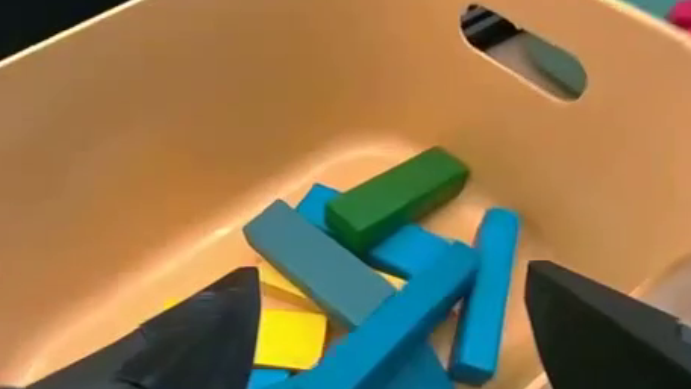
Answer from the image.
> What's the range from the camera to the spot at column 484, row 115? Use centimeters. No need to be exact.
roughly 22 centimeters
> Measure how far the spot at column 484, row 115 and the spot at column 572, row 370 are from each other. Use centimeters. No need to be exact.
roughly 15 centimeters
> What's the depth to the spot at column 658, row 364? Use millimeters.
roughly 65 millimeters
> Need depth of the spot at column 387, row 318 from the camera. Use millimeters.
roughly 186 millimeters
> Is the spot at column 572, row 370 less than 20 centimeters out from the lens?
yes
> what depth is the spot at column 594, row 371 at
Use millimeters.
roughly 79 millimeters
